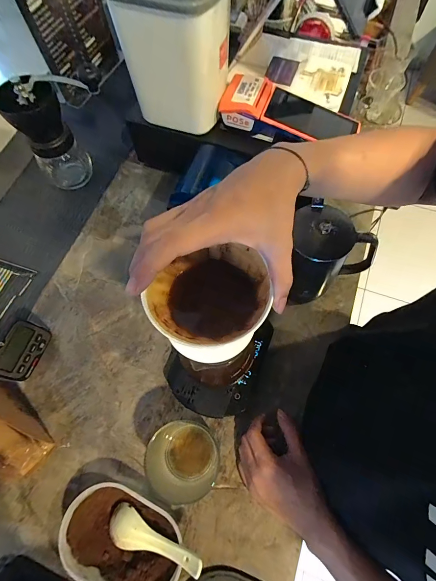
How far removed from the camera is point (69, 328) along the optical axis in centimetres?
47.8

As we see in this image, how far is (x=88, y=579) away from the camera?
316 mm

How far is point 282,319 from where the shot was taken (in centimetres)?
47.7

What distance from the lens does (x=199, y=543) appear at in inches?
14.10

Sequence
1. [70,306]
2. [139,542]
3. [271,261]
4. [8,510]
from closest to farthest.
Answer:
[271,261]
[139,542]
[8,510]
[70,306]

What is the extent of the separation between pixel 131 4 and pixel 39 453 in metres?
0.572

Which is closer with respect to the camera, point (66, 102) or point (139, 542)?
point (139, 542)

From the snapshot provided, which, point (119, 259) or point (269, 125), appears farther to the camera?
point (119, 259)

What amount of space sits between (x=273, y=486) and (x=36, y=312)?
17.35 inches

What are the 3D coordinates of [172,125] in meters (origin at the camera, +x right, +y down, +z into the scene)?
(-0.074, -0.267, 0.502)

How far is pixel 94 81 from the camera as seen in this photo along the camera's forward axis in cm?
43.5

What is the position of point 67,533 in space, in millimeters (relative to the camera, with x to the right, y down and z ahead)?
(-179, 292, 342)

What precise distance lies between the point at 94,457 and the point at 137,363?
0.452 ft

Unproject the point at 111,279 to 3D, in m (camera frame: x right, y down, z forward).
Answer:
(-0.183, -0.016, 0.515)

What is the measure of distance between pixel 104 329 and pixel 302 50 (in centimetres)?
60.9

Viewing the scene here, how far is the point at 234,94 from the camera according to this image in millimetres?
460

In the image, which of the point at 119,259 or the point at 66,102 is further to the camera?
the point at 66,102

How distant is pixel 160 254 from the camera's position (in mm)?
207

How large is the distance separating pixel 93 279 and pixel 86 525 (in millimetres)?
352

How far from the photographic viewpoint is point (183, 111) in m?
0.477

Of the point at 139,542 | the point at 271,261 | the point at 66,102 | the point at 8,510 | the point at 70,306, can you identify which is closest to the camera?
the point at 271,261

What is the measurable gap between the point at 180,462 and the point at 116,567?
5.06 inches

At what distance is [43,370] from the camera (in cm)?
45.1
